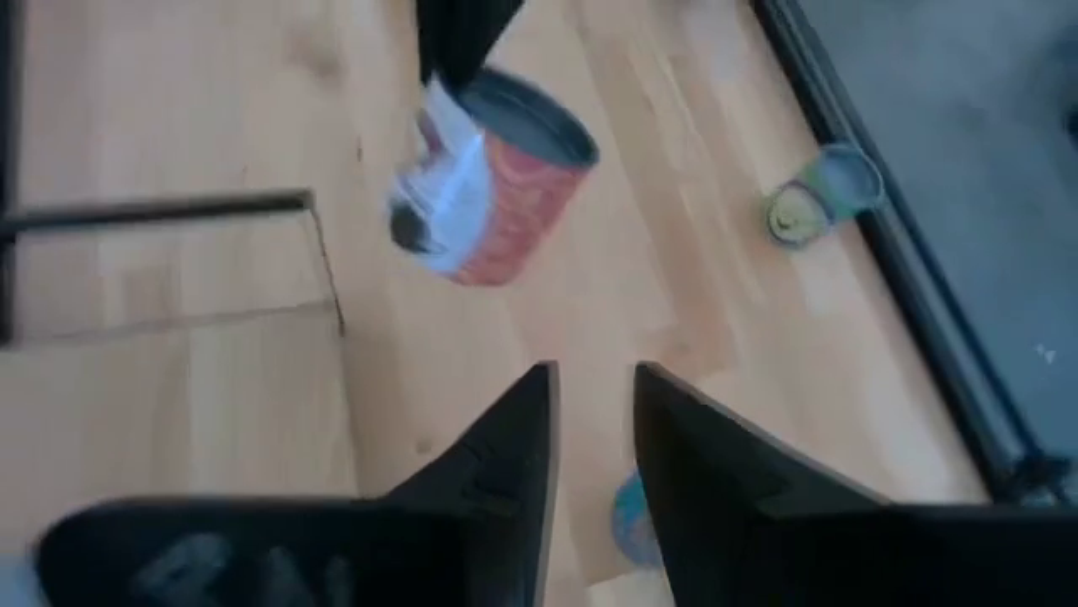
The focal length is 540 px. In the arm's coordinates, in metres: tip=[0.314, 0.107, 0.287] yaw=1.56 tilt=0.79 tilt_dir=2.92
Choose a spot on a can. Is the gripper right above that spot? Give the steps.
Can: pixel (480, 196)
Spot straight below the gripper: (465, 494)
Error right in the picture ≈ -0.020 m, after correcting for the viewing angle (in raw pixels, the point is right of the landing spot)
Error up in the picture ≈ 0.075 m
Picture right, in the arm's axes = (cos(yaw), sin(yaw)) = (cos(1.56), sin(1.56)) = (0.011, 1.000)
Picture up, in the arm's axes = (-sin(yaw), cos(yaw)) = (-1.000, 0.011)
Move = error right × picture right + error up × picture up = -0.020 × (0.011, 1.000) + 0.075 × (-1.000, 0.011) = (-0.075, -0.019) m
Target = tip + move = (0.314, 0.107) + (-0.075, -0.019) = (0.239, 0.088) m
Length of the move = √((-0.075)² + (-0.019)²) = 0.077 m
Lined up (within 0.02 m)? 0.077 ≥ 0.02, so no
